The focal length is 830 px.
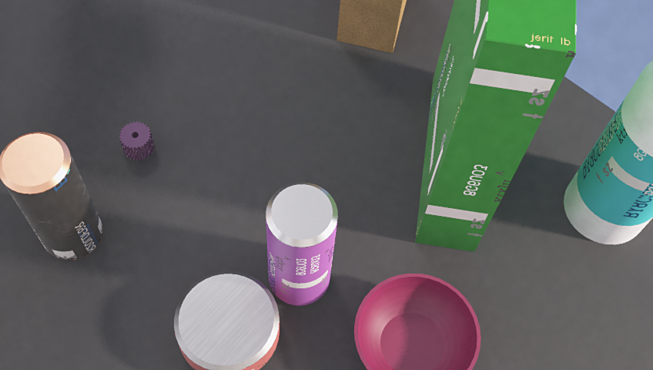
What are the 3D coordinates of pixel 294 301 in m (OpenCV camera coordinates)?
(-0.027, 0.098, 0.700)

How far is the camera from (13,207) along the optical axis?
74.5 centimetres

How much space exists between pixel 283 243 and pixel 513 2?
0.23m

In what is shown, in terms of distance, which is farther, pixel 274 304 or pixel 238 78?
pixel 238 78

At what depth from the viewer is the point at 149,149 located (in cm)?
76.9

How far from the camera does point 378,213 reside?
0.76 m

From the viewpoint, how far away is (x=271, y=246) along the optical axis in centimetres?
62.8

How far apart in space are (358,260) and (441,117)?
0.493 ft

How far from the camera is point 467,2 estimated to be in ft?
2.01

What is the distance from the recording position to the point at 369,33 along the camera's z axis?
0.82 metres

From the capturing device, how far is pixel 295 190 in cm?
61.5

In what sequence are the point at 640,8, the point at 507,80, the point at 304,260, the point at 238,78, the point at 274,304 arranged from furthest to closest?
the point at 640,8
the point at 238,78
the point at 274,304
the point at 304,260
the point at 507,80

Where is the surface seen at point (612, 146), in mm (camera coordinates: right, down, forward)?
(227, -31, 658)

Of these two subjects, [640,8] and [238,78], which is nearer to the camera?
[238,78]

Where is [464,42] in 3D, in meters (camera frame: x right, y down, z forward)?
(0.099, -0.102, 0.591)

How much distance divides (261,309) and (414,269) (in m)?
0.15

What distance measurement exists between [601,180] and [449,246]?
142 mm

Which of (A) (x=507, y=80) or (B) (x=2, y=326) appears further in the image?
(B) (x=2, y=326)

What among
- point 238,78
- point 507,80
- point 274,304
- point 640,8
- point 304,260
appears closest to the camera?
point 507,80

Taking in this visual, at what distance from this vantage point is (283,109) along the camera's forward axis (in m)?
0.81

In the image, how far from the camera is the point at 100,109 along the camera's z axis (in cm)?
79.8

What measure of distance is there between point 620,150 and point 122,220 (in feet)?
1.41
